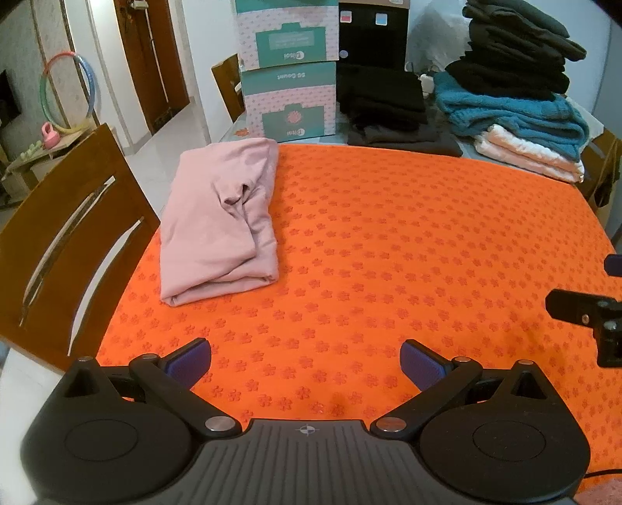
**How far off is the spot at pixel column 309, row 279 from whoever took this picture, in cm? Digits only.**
31.2

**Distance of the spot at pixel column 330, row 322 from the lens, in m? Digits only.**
0.280

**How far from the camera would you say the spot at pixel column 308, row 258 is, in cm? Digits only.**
32.9

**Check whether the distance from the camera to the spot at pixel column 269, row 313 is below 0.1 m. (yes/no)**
No

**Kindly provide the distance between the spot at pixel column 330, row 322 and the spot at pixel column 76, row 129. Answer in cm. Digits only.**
305.7

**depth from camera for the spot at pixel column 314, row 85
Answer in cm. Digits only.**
42.8

